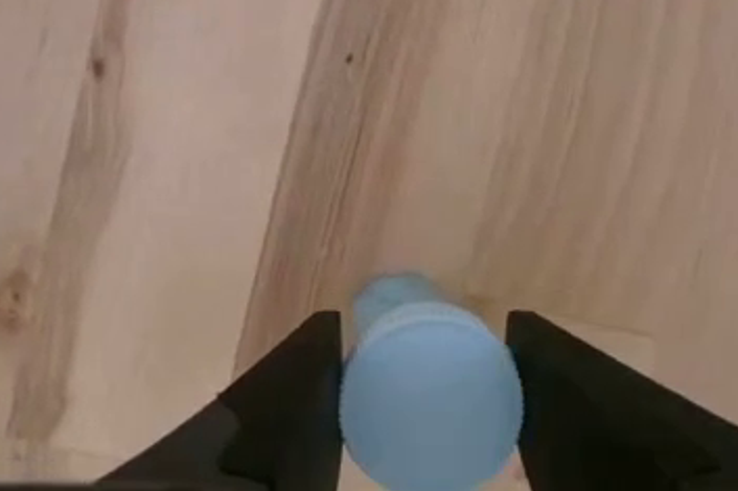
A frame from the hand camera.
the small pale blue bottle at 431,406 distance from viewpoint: 9.8 cm
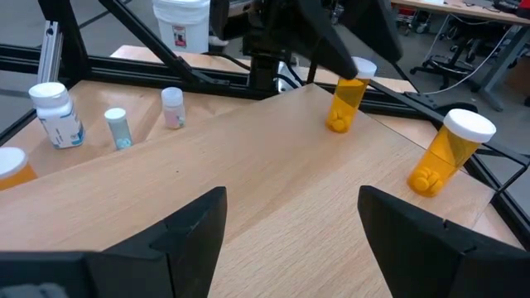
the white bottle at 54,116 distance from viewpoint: 34.9 cm
